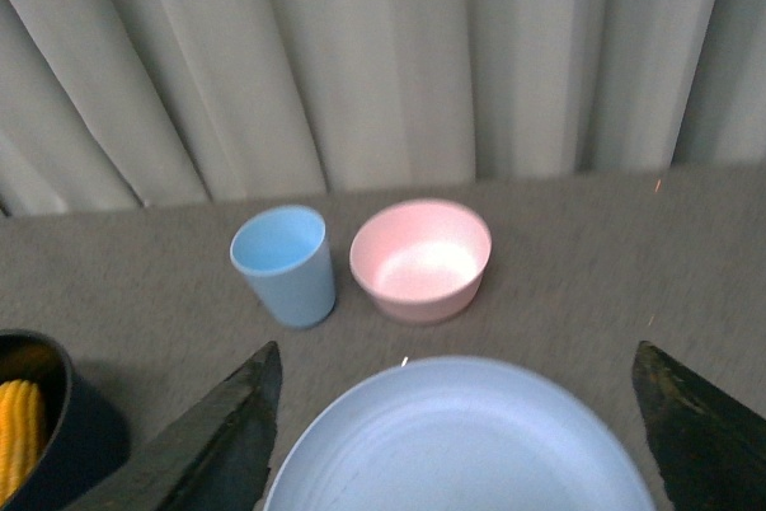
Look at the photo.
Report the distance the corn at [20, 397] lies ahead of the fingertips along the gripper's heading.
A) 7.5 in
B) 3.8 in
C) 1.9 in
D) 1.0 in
A) 7.5 in
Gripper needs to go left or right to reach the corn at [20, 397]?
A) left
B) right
A) left
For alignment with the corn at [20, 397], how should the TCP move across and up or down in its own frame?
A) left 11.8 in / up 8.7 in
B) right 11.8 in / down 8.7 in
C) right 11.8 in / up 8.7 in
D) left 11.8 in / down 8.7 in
D) left 11.8 in / down 8.7 in
